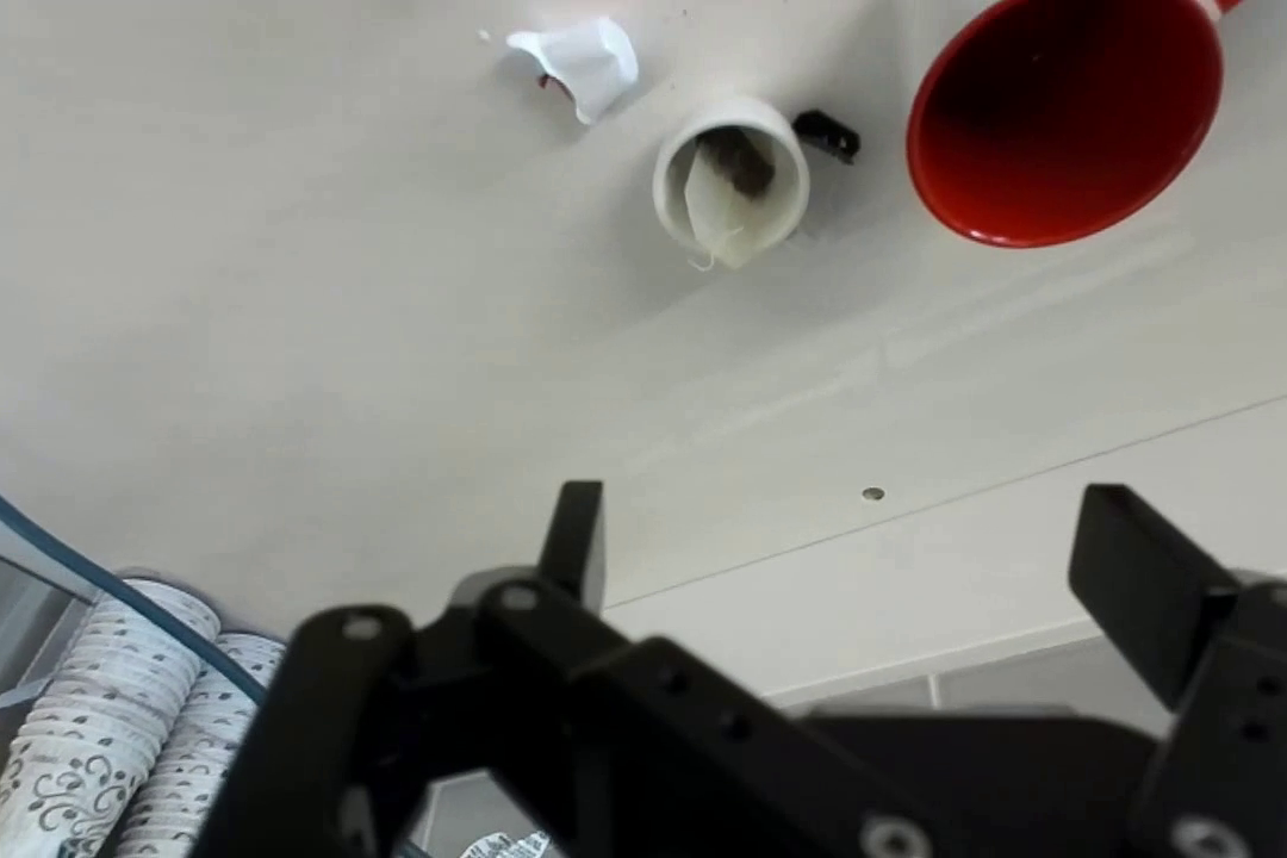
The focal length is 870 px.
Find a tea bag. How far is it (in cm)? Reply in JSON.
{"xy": [720, 213], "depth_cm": 36.5}
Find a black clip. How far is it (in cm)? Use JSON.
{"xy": [826, 134], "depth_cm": 38.1}
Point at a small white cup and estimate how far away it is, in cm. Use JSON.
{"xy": [791, 197], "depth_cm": 35.6}
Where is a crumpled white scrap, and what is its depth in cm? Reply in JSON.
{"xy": [589, 63], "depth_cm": 34.4}
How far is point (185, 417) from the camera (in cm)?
54.1
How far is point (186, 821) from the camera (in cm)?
63.9
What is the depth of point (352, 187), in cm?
41.4
